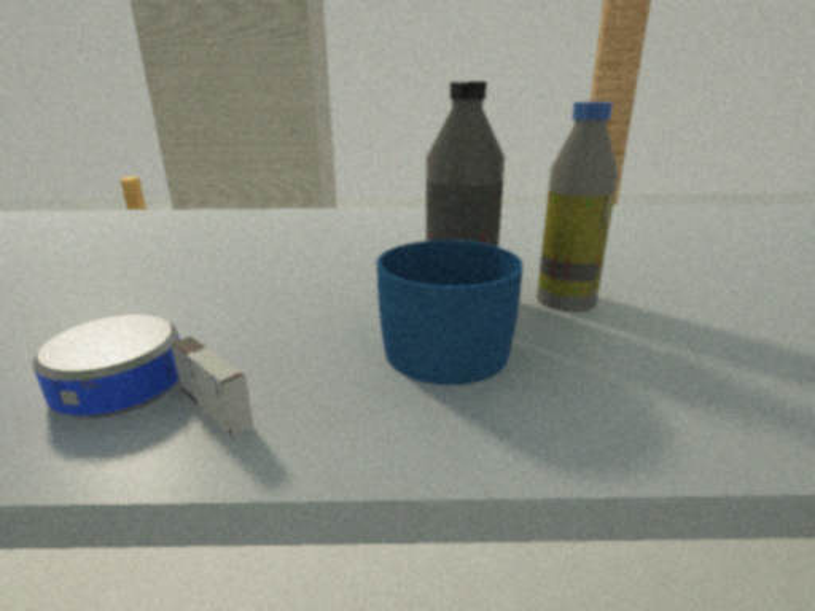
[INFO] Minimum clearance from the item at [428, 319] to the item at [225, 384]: 4.0 inches
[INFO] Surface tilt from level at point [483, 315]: 89°
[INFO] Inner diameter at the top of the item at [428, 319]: 3.9 inches
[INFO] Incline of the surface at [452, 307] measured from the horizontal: 89°
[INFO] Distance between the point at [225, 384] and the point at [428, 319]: 5.0 inches
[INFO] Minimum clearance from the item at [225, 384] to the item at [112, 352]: 0.2 inches
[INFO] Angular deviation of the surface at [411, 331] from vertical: 3°
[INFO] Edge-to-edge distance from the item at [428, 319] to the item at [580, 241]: 3.0 inches
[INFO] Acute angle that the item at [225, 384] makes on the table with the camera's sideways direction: 44°
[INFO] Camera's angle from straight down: 66°
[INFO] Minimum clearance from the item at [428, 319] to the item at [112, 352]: 5.5 inches
